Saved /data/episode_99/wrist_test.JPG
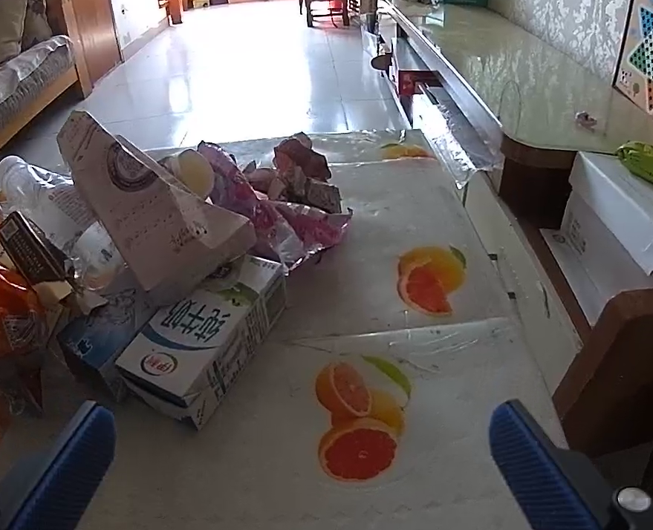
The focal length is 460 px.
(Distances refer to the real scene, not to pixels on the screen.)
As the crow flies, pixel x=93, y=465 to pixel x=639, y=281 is 21.3 inches.
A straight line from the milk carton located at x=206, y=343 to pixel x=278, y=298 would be 2.6 inches long.
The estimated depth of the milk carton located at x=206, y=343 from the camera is 9.1 inches.
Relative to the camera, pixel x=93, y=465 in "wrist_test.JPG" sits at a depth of 3.5 inches.
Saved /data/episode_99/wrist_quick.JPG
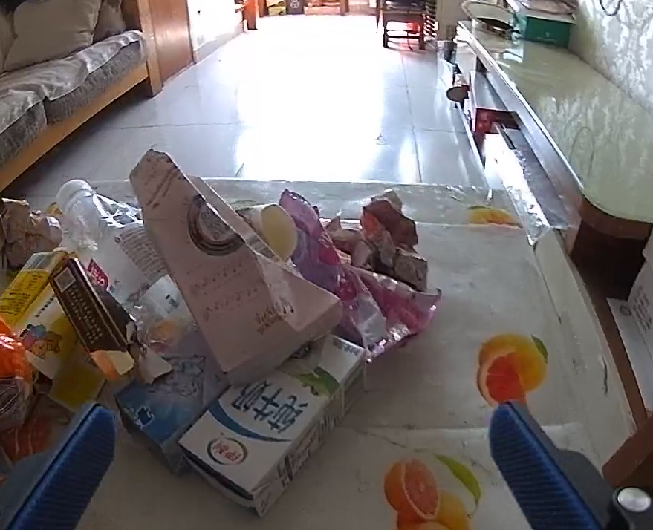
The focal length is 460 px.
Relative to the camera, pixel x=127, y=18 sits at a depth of 73.2 inches.
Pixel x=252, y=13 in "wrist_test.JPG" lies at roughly 133.5 inches from the camera.
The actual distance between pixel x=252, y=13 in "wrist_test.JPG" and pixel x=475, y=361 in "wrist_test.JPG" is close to 152.4 inches.
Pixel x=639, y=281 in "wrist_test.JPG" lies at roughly 17.1 inches from the camera.
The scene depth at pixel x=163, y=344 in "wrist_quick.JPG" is 10.1 inches.
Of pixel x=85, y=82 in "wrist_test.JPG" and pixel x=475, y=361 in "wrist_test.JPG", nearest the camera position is pixel x=475, y=361 in "wrist_test.JPG".
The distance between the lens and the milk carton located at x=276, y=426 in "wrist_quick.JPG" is 8.6 inches.
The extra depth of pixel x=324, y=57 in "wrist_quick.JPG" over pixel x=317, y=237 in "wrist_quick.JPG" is 90.9 inches.
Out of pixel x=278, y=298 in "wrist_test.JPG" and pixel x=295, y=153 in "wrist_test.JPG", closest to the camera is pixel x=278, y=298 in "wrist_test.JPG".
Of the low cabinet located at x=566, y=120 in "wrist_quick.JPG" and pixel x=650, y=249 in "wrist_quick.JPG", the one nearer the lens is pixel x=650, y=249 in "wrist_quick.JPG".
